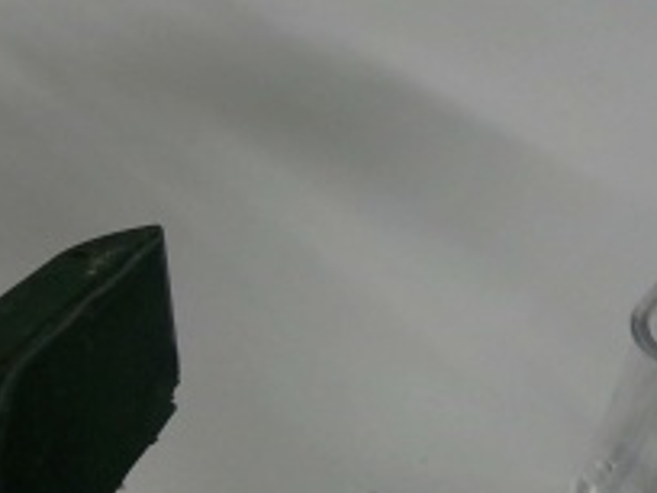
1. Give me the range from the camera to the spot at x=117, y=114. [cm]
33.2 cm.
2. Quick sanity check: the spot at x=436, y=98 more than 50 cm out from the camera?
Nope.
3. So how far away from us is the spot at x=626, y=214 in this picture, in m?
0.274 m.
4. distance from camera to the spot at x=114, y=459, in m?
0.078 m.
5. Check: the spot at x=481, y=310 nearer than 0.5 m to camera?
Yep.
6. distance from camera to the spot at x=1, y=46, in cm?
37.7 cm.
